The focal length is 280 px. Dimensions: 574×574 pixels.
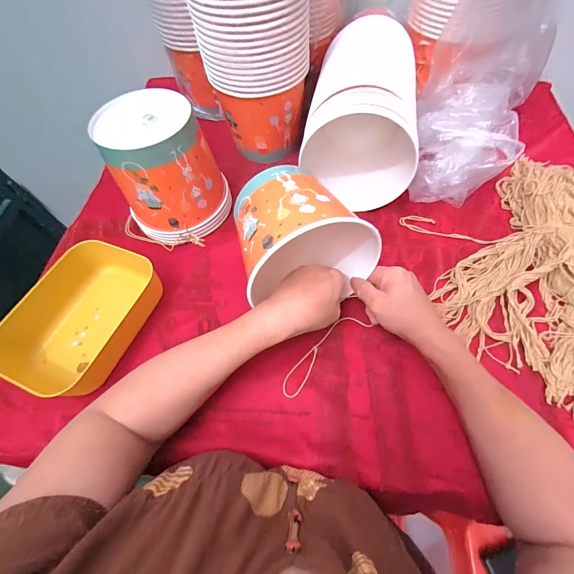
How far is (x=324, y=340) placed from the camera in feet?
1.204

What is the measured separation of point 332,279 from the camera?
319mm

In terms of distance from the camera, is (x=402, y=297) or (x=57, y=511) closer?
(x=57, y=511)

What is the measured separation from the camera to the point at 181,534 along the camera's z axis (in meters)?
0.186

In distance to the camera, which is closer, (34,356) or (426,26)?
(34,356)

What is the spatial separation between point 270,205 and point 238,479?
26.6cm

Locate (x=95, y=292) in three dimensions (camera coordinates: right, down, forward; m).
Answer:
(-0.283, 0.007, 0.412)

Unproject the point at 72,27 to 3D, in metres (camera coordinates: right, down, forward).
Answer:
(-0.374, -0.452, 0.485)

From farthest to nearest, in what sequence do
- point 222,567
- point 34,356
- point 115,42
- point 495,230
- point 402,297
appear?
point 115,42 > point 495,230 > point 34,356 > point 402,297 > point 222,567

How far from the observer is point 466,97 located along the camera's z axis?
1.392 feet

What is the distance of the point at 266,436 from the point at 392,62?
59.6 cm

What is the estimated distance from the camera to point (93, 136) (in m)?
0.351

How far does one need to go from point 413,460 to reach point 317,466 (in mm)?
104

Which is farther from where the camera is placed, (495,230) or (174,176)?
(495,230)

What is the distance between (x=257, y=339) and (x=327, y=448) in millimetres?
150

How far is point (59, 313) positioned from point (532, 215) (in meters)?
0.705

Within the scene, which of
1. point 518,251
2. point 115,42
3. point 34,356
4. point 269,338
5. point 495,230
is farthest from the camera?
point 115,42

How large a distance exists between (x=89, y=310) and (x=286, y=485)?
35.4 centimetres

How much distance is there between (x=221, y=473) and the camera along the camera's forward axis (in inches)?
9.60

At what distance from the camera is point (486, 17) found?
41.8cm

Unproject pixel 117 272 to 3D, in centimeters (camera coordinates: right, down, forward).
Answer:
(-25.9, -2.2, 42.5)

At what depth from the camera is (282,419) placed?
0.324 meters

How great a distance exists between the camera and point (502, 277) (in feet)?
1.293
